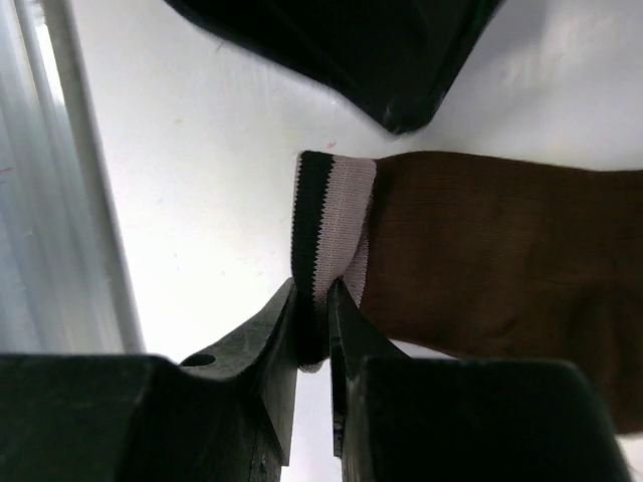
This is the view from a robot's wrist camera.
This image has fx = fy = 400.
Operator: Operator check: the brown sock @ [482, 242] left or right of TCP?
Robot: Right
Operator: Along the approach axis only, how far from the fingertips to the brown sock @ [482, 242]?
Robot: 16 millimeters
